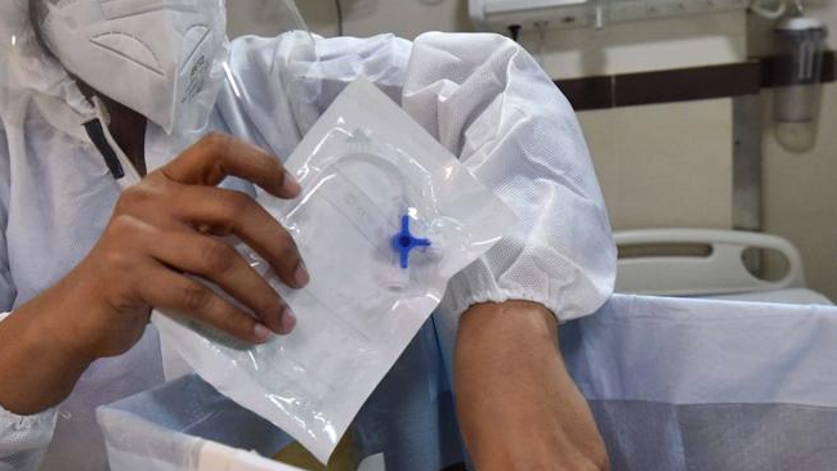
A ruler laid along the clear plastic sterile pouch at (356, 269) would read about 20 cm.
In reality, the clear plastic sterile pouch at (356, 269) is 12 cm wide.
